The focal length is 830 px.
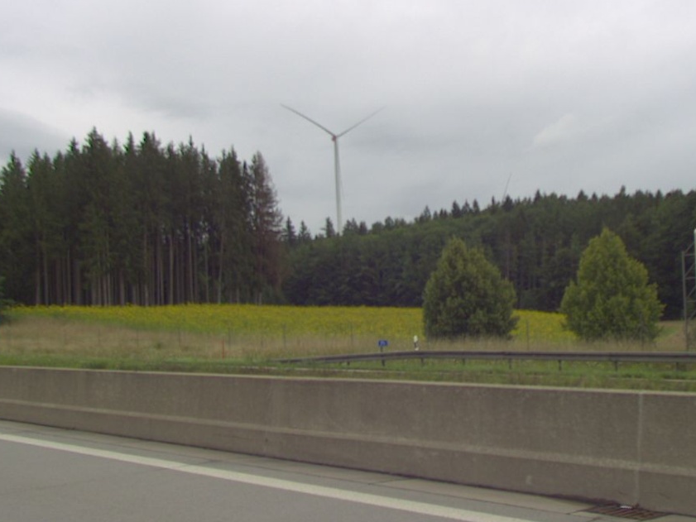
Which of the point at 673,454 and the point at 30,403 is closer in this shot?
the point at 673,454

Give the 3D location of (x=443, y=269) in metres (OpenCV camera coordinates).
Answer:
(5.26, 0.49, 45.41)

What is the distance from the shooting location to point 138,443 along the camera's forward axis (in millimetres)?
11714

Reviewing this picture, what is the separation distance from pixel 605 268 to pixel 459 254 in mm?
9439

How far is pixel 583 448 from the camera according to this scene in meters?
7.26

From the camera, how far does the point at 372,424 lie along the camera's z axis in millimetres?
9176

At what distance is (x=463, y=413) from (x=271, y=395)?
9.80 ft

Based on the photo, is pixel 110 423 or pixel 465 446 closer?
pixel 465 446

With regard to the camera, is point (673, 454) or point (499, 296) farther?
point (499, 296)

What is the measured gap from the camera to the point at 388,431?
894 centimetres

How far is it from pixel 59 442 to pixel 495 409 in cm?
684

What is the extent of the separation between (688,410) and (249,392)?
18.9ft

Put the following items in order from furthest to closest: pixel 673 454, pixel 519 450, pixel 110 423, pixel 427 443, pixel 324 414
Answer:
pixel 110 423 → pixel 324 414 → pixel 427 443 → pixel 519 450 → pixel 673 454

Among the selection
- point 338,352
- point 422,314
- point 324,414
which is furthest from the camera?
point 422,314

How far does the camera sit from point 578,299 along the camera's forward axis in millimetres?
39089

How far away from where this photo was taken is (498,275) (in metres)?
45.6

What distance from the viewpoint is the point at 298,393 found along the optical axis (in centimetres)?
1010

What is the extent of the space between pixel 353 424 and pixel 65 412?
675cm

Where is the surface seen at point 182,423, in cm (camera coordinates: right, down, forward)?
(-233, 223, 1160)

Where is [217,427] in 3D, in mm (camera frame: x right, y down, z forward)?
(-1748, 2180, 11022)

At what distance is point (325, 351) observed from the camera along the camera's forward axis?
41.3m

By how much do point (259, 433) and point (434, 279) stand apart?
36360 millimetres

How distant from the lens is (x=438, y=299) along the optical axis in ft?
149
